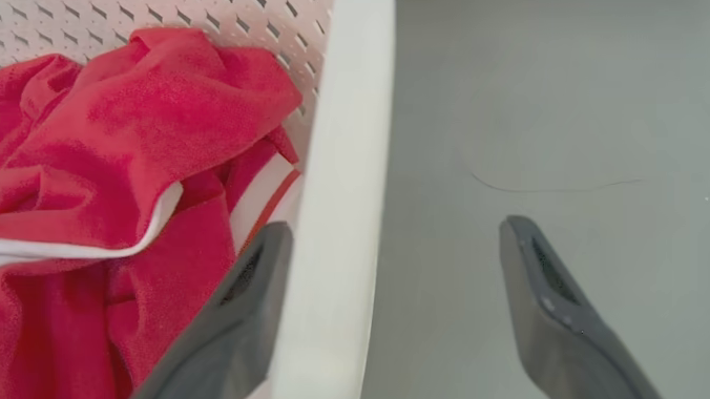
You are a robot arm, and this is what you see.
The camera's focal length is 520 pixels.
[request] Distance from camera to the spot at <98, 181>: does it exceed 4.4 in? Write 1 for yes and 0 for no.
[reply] 1
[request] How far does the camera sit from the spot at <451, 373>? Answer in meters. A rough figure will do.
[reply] 0.20 m
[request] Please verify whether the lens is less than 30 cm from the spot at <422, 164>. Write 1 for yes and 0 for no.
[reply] 1
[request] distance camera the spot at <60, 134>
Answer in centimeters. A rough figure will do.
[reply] 16 cm
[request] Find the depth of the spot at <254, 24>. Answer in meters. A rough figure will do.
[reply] 0.18 m
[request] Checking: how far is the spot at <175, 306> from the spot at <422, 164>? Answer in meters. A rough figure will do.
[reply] 0.12 m
